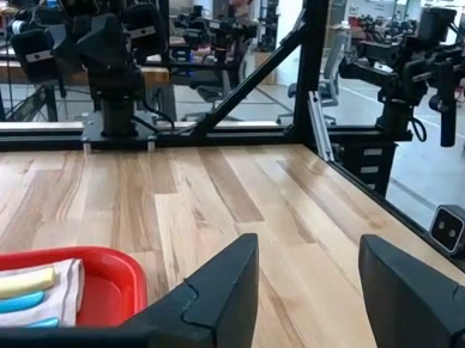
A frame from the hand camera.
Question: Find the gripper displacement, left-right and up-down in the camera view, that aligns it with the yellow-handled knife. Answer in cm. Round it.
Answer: Left 25 cm, then down 14 cm.

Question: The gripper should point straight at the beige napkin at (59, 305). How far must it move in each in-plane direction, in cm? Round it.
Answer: Left 19 cm, then down 14 cm.

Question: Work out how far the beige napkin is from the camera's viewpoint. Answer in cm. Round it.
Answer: 31 cm.

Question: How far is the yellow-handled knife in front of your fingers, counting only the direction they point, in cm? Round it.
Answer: 19 cm.

